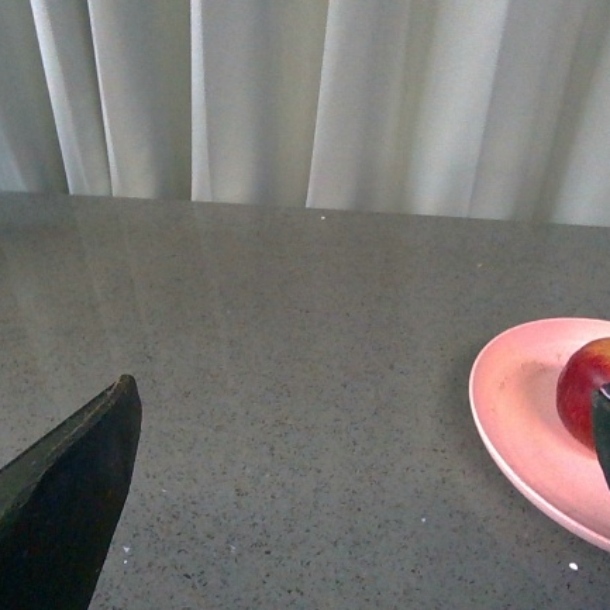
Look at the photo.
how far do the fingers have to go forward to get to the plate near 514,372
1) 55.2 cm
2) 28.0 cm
2
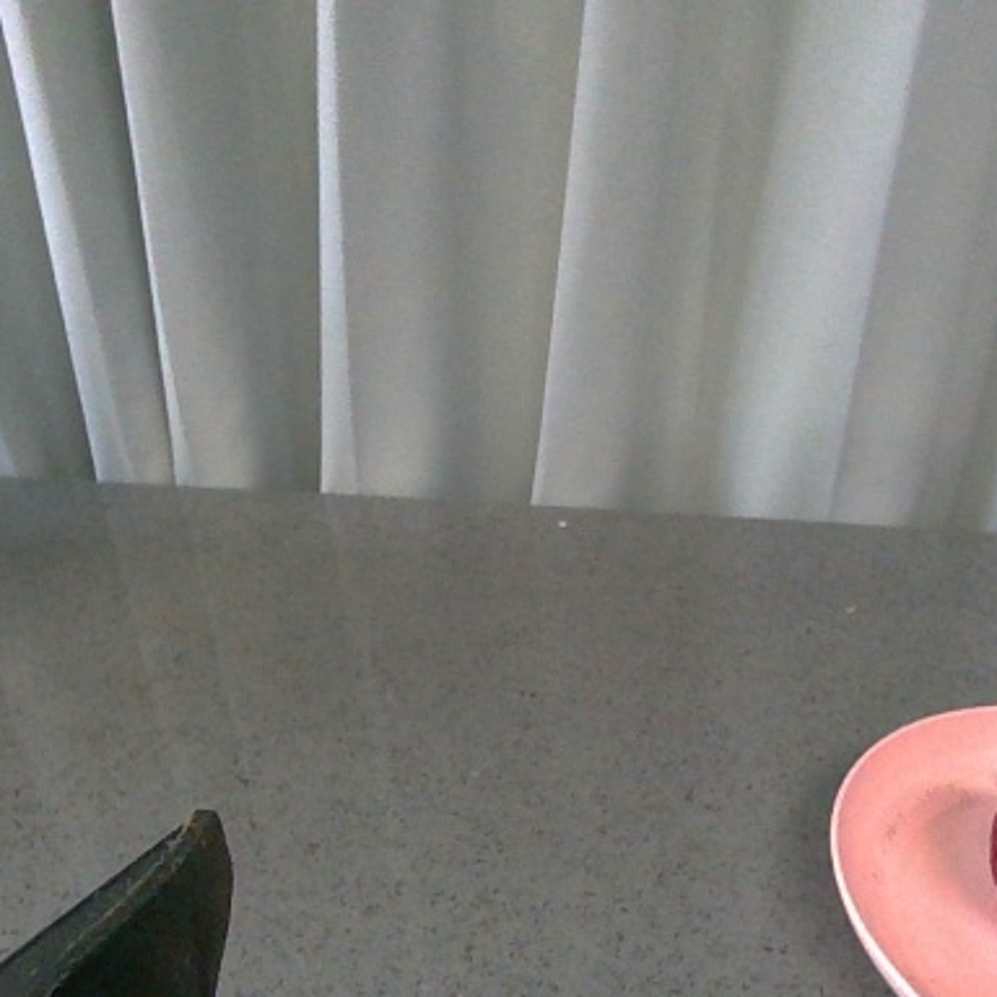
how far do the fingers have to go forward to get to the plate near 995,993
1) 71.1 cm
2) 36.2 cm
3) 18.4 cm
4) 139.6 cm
3
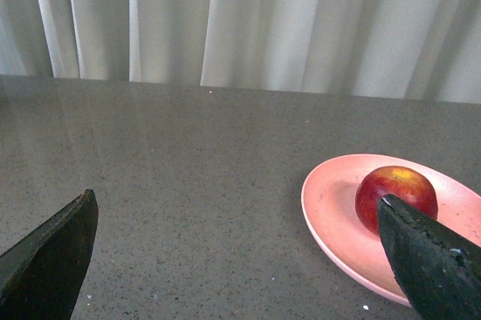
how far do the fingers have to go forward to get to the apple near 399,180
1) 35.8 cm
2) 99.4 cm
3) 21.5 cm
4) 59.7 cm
3
